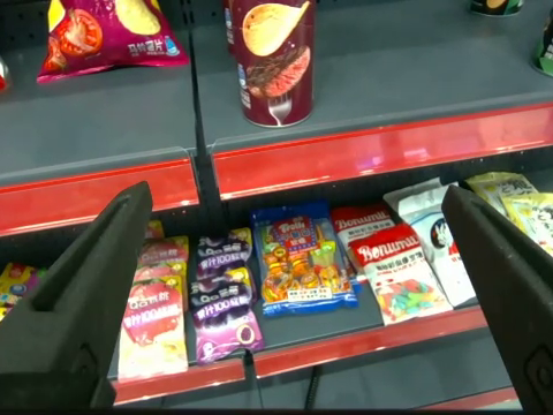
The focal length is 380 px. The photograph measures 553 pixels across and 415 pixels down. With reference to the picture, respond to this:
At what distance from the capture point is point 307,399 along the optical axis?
36.03 inches

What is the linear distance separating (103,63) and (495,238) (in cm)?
44.9

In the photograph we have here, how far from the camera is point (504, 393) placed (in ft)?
3.046

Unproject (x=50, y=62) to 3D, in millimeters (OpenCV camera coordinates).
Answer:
(-252, -162, 416)

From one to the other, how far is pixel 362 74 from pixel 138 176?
0.798 ft

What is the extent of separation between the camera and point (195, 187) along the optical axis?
315 millimetres

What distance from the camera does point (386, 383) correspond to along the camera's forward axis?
0.943 meters

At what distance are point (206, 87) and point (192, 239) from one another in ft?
1.420

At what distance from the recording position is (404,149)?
331mm

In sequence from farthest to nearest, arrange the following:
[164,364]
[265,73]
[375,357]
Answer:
[375,357], [164,364], [265,73]

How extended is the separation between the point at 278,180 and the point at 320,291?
365 millimetres

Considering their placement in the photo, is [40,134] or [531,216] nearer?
[40,134]

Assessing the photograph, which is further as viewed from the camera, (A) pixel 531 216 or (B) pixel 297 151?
(A) pixel 531 216

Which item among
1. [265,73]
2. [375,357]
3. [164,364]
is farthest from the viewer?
[375,357]

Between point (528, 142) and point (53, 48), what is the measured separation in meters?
0.501

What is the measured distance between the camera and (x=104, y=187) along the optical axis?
0.307m

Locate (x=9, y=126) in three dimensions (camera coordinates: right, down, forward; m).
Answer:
(-0.260, -0.079, 0.362)

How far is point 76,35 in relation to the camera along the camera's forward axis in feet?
1.302

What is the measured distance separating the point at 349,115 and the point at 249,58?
9.8cm

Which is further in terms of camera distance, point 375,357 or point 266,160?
point 375,357

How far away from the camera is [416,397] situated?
0.920m

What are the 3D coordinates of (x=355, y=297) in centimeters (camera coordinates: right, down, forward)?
(13.7, 15.6, 63.7)

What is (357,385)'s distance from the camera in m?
0.940
